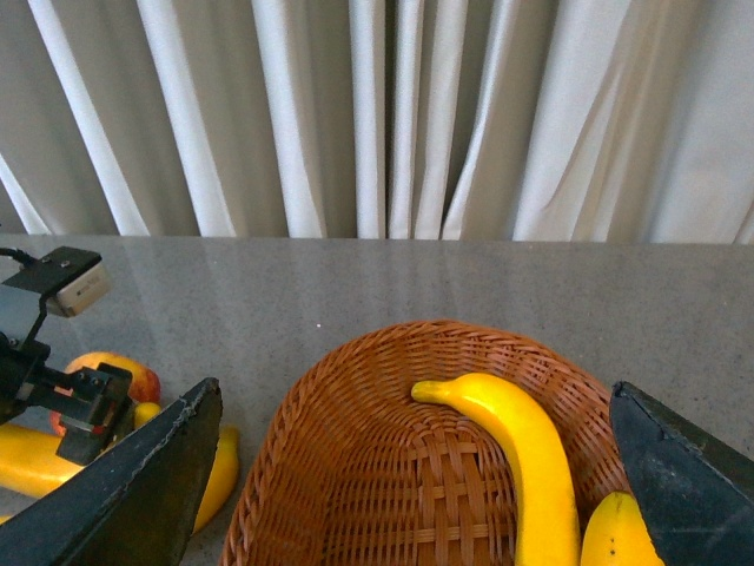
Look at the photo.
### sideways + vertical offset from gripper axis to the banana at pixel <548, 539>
right by 3.4 inches; down by 6.9 inches

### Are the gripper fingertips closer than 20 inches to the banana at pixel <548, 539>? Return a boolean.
true

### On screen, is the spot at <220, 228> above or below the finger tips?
above

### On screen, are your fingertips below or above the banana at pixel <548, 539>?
above

